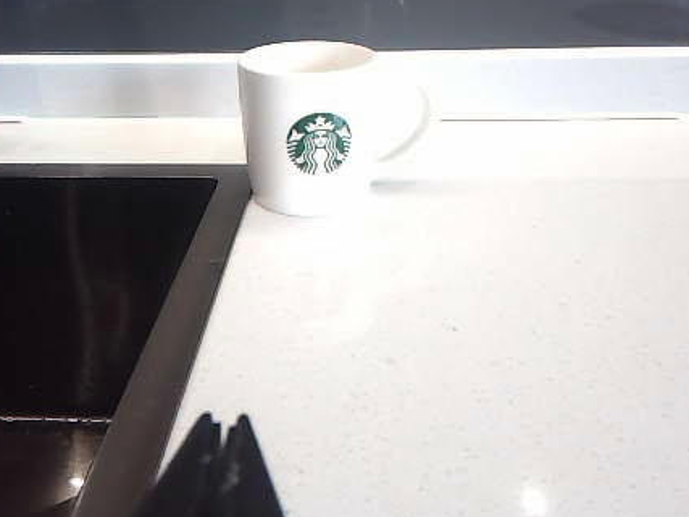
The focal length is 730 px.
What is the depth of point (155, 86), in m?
0.62
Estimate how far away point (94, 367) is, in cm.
55.8
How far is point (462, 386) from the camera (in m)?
0.30
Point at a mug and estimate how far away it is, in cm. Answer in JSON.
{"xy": [313, 97], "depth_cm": 41.5}
